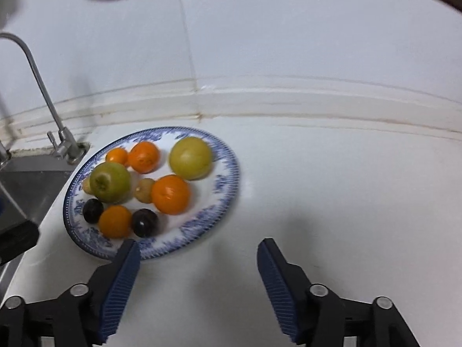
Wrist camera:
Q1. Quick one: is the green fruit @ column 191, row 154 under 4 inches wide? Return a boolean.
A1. true

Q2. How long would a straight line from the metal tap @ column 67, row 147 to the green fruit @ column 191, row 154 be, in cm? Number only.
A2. 24

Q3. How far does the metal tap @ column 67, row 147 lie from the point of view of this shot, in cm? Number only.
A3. 36

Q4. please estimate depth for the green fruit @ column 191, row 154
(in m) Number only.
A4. 0.25

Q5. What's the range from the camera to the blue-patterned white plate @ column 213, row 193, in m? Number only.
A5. 0.25

